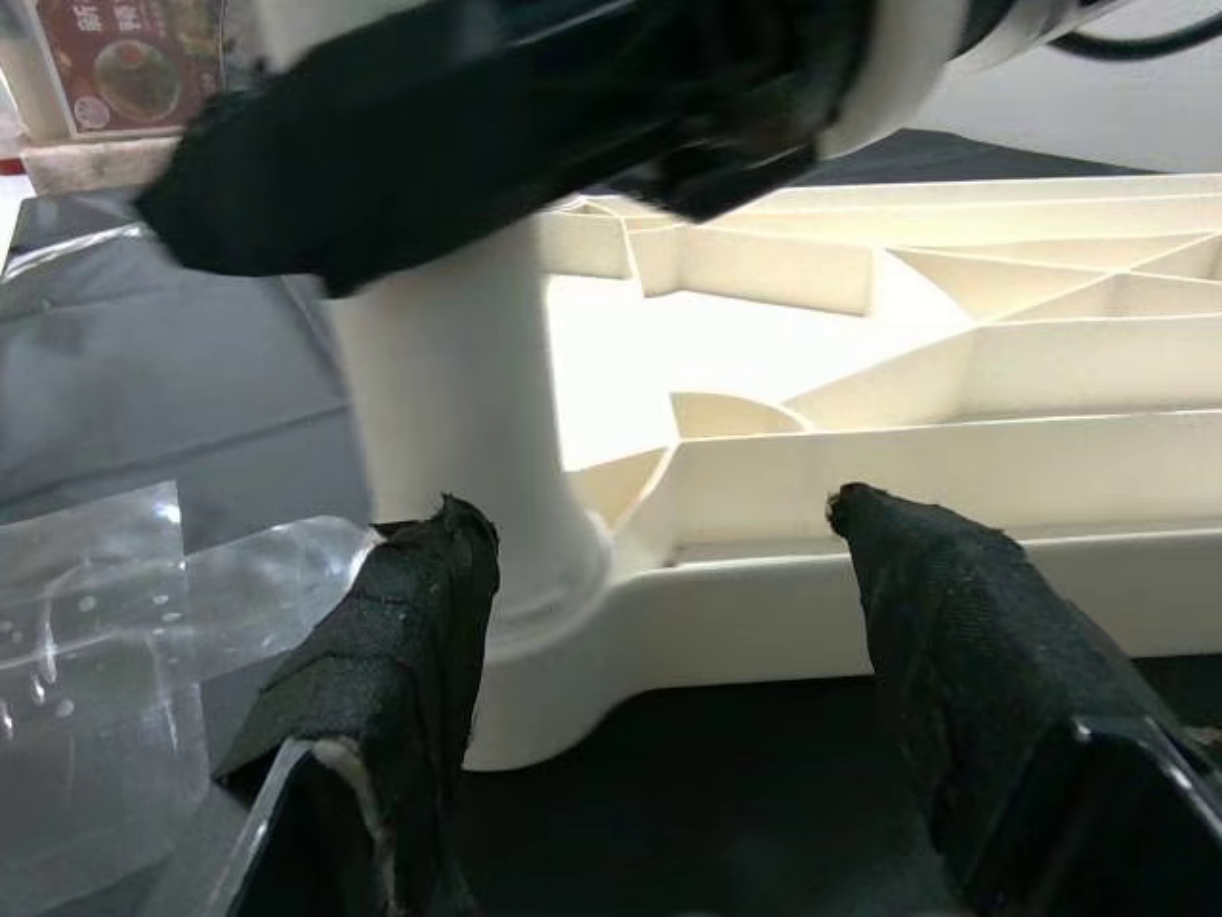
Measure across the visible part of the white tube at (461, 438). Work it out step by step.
Physical span ≈ 3.4 cm
Edge pixels: (367, 461), (555, 417)
Span in pixels = √((555 − 367)² + (461 − 417)²) = 193 px
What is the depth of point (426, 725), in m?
0.072
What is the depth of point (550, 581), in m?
0.146
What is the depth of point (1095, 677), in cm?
6.0
